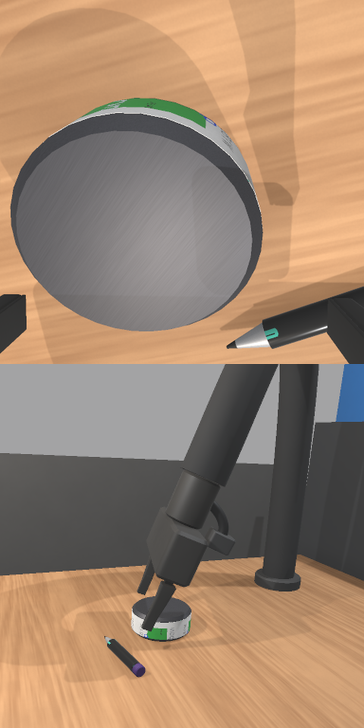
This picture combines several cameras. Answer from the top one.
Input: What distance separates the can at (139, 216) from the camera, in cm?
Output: 10.6 centimeters
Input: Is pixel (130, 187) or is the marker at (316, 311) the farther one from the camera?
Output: The marker at (316, 311)
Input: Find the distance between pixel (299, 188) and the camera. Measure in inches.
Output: 5.3 inches
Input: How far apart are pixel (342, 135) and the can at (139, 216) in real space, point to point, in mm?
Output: 83 millimeters
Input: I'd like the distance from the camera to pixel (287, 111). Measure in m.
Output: 0.123 meters
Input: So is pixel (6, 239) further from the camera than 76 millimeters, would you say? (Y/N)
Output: Y
